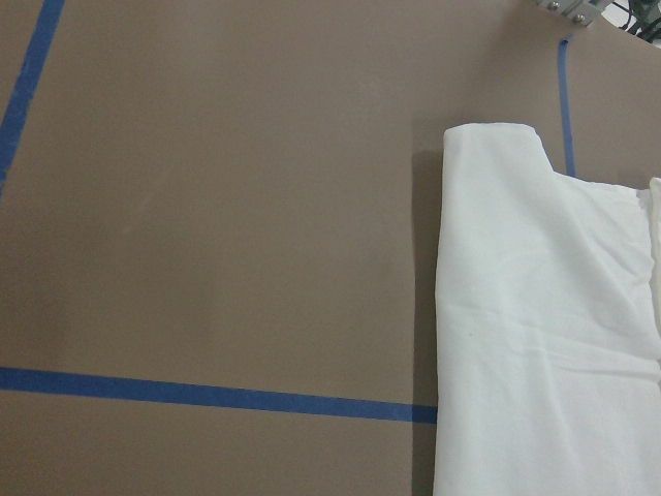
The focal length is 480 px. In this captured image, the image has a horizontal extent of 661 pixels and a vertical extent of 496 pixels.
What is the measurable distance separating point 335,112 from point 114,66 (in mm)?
138

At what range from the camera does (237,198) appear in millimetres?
282

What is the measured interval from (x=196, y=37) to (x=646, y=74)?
45.1cm

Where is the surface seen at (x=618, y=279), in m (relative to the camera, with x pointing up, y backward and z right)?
(-0.023, -0.379, 0.227)

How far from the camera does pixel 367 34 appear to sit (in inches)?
14.07

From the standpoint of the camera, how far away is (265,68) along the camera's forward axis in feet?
1.033

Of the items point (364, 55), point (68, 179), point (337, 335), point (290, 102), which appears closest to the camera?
point (68, 179)

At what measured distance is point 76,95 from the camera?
0.263m

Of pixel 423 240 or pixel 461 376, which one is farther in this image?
pixel 423 240

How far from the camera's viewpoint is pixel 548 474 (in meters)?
0.297

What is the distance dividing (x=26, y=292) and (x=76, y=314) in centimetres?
2.5

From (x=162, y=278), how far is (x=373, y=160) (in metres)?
0.158

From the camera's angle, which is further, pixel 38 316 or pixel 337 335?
pixel 337 335

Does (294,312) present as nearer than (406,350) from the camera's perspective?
Yes

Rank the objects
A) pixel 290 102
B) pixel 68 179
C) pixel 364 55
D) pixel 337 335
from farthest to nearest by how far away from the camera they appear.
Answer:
pixel 364 55, pixel 290 102, pixel 337 335, pixel 68 179

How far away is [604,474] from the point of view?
0.319 meters

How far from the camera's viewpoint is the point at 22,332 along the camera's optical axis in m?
0.223

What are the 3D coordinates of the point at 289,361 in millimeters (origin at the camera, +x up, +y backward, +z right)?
(-61, -267, -23)

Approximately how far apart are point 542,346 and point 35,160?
32.5 cm

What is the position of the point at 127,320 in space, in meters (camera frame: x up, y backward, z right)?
(-0.035, -0.242, -0.102)

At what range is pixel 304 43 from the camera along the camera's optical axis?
0.332 meters

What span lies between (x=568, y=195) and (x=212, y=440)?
318 mm

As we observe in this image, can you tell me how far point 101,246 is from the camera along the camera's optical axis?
24.7 cm
